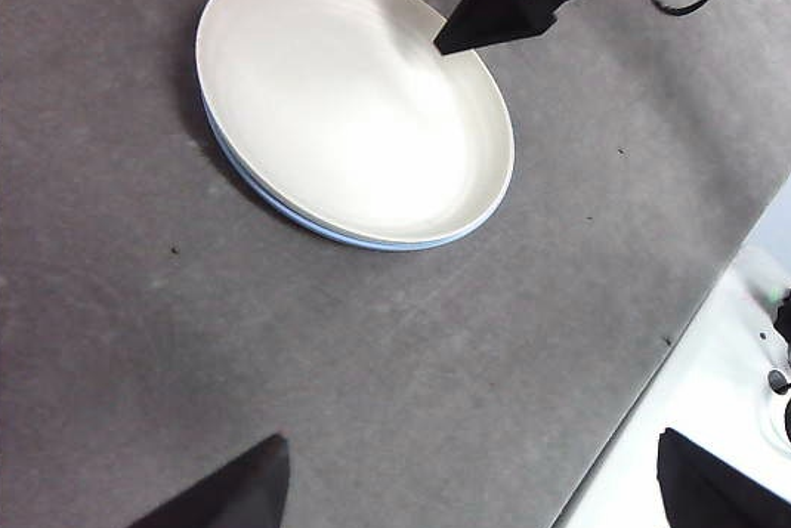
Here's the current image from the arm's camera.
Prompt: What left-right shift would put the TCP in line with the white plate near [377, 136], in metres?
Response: 0.065 to the left

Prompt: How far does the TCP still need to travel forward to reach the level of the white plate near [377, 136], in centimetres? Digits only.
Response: 34.4

